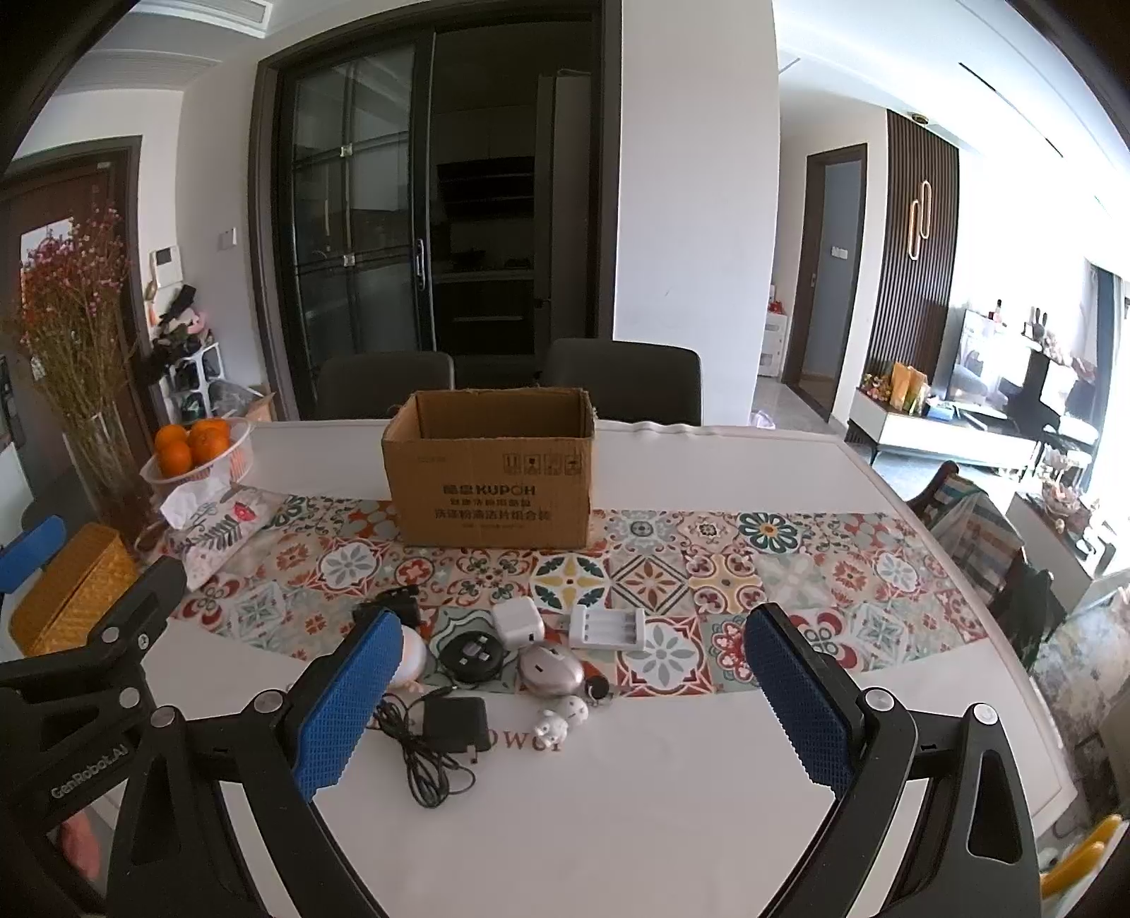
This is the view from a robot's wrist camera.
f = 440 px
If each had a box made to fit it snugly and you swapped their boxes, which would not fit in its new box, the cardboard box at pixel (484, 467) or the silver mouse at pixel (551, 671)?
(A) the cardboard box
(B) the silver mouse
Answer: A
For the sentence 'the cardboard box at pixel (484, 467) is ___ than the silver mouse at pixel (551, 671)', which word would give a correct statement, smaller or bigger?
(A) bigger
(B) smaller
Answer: A
